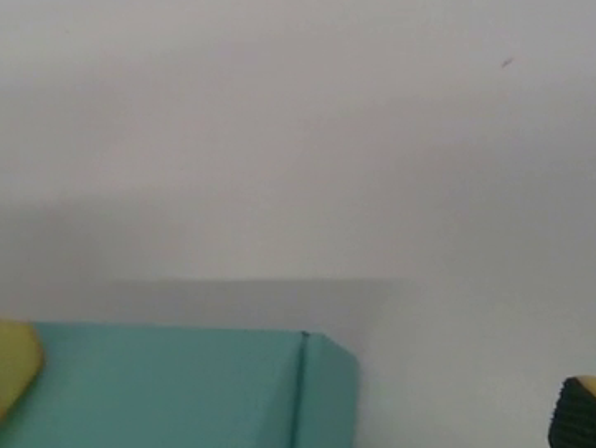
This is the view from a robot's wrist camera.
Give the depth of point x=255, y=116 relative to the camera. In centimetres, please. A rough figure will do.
31
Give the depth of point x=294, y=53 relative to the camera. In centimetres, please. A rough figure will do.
32
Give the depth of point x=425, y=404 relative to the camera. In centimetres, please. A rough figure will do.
23
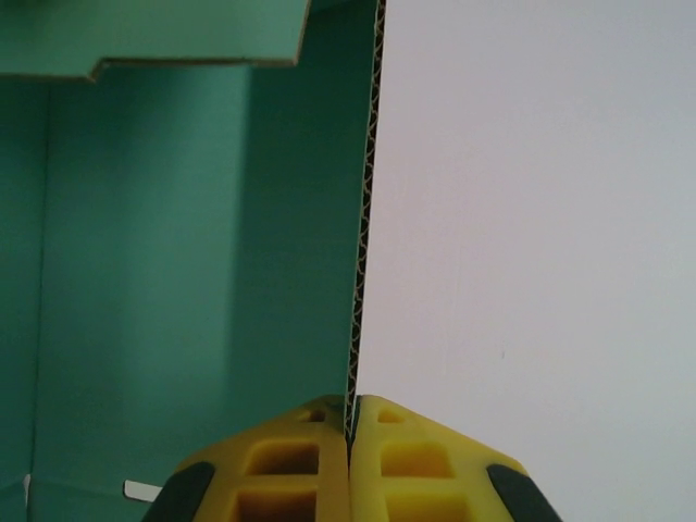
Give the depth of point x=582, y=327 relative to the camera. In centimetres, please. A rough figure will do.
42
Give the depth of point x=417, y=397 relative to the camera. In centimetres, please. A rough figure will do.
48
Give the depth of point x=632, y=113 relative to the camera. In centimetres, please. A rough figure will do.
40
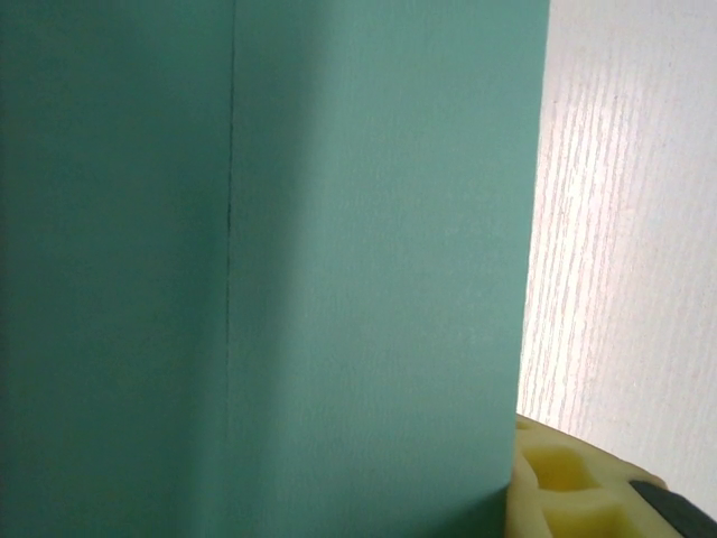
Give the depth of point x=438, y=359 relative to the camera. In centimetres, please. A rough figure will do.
6
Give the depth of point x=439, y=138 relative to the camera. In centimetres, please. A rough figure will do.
6
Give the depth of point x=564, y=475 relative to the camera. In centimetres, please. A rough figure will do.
7
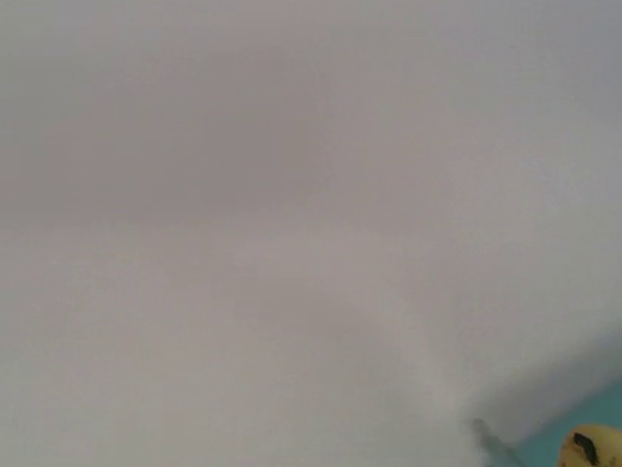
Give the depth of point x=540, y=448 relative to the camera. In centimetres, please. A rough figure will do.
29
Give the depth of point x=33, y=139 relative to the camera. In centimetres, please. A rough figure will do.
32
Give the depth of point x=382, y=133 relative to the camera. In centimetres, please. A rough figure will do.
34
